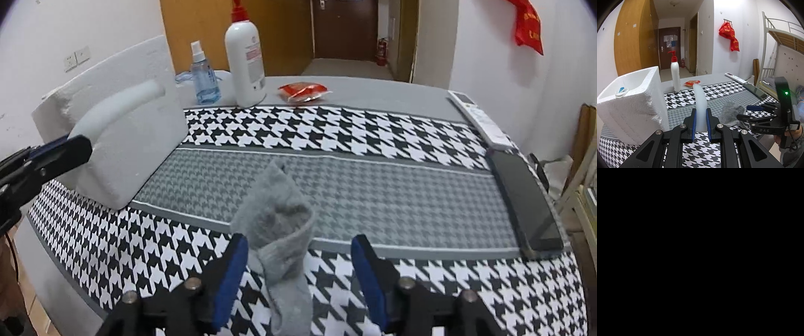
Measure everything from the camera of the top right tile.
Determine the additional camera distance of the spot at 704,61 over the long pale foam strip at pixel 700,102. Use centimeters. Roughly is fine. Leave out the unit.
157

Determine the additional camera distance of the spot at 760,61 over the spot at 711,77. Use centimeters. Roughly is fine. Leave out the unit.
121

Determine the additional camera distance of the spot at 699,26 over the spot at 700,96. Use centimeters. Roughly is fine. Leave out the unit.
139

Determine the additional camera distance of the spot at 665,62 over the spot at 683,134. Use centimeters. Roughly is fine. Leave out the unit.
327

